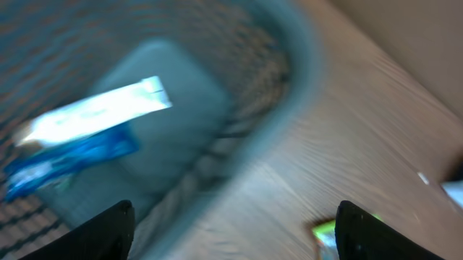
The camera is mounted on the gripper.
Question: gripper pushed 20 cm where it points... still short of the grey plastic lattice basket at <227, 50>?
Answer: yes

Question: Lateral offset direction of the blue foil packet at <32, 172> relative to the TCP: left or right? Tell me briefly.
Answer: Left.

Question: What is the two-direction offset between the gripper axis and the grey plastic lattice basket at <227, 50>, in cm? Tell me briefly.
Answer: 0.7 cm to the left and 3.0 cm up, roughly.

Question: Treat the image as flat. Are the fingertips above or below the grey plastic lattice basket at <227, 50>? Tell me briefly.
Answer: In the image, the fingertips are below the grey plastic lattice basket at <227, 50>.

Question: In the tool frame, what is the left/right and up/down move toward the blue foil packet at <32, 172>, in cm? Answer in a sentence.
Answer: Aligning the claw with the blue foil packet at <32, 172> in the tool frame takes 30.6 cm to the left and 14.2 cm down.

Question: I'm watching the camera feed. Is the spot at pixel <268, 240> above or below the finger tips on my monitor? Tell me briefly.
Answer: The spot at pixel <268, 240> appears below the finger tips in the photo.

